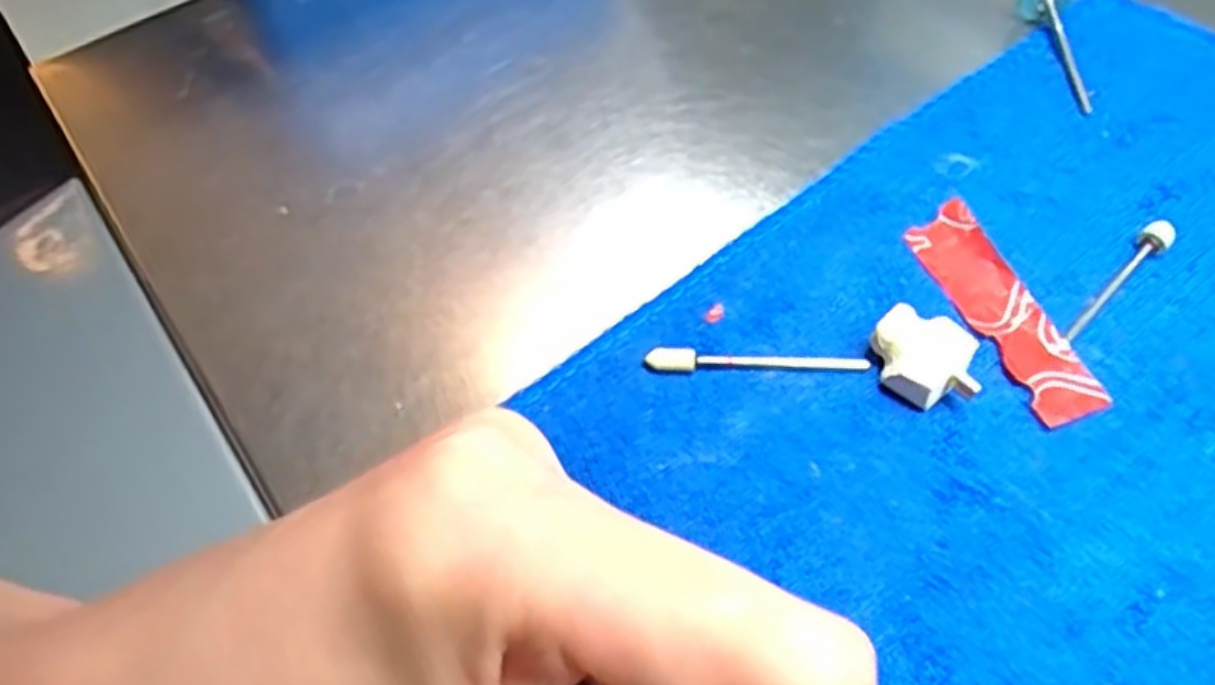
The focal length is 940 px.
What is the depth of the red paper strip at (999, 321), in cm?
20.8
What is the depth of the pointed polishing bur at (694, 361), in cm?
20.7
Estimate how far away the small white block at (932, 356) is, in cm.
19.7
